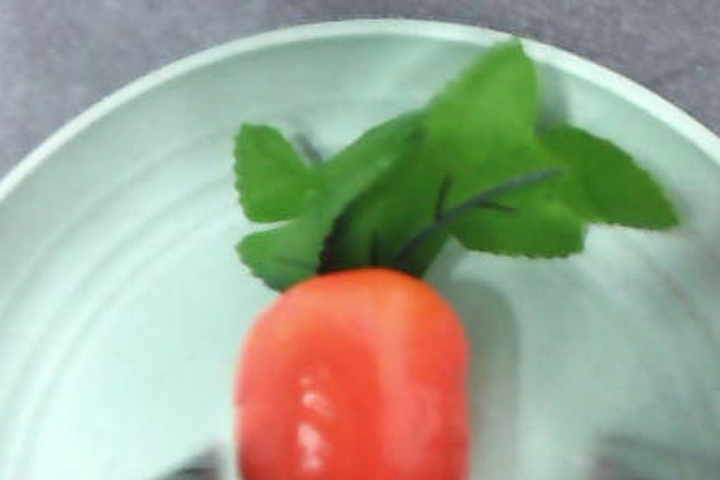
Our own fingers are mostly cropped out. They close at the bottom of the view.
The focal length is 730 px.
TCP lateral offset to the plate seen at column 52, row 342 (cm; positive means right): -8.2
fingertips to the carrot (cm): 2.2
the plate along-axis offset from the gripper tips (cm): 4.3
